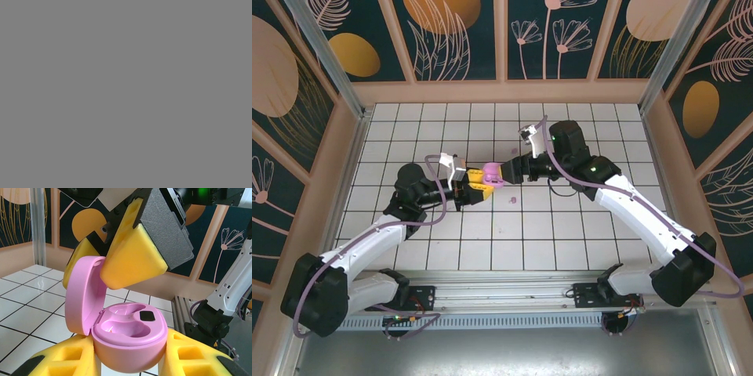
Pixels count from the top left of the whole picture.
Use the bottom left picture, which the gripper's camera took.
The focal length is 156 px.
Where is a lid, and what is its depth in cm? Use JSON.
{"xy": [83, 295], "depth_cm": 6.4}
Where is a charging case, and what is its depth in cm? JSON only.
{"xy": [130, 338], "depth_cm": 6.7}
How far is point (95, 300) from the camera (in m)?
0.099
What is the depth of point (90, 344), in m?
0.069
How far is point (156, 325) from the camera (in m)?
0.078
